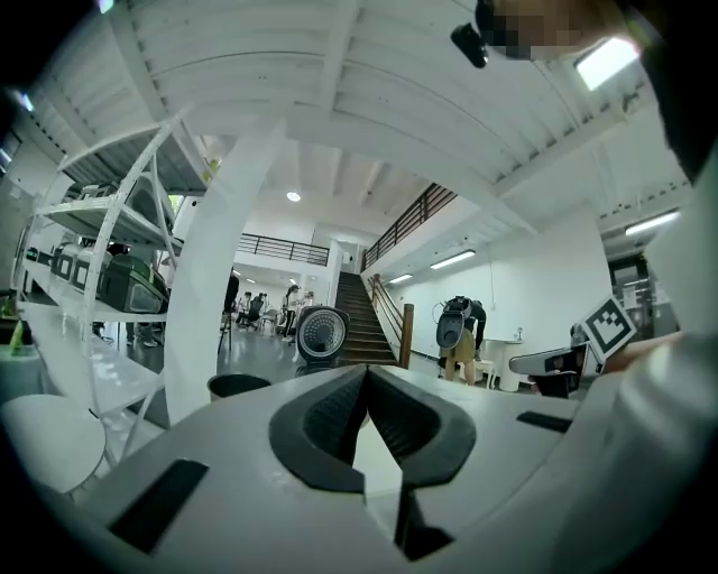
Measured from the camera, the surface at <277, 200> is 5.79 metres away.
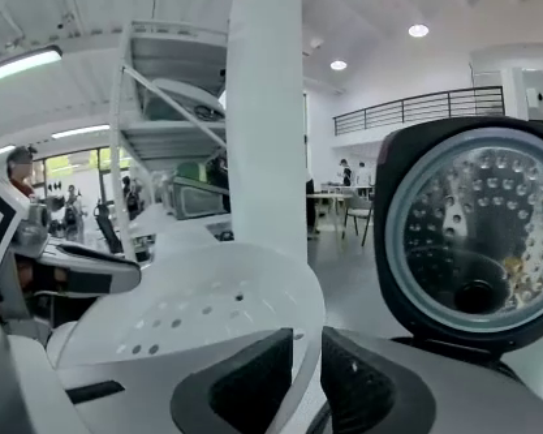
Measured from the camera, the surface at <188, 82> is 1.11 metres away.
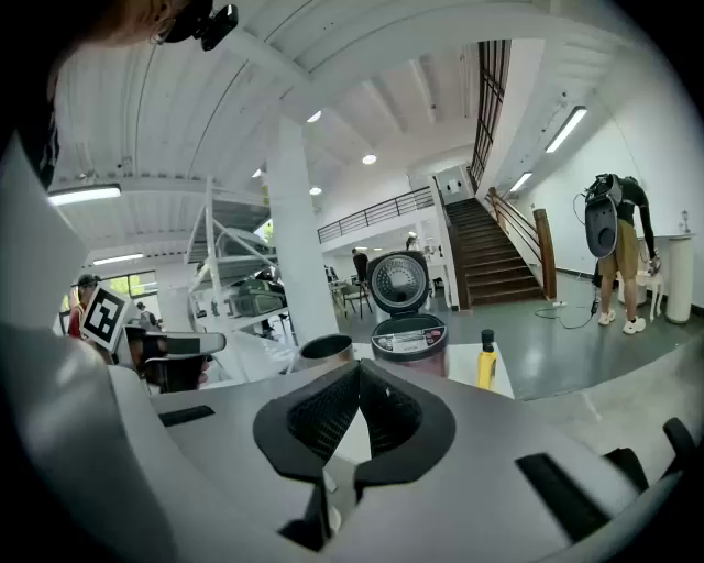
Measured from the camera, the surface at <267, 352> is 1.40 metres away.
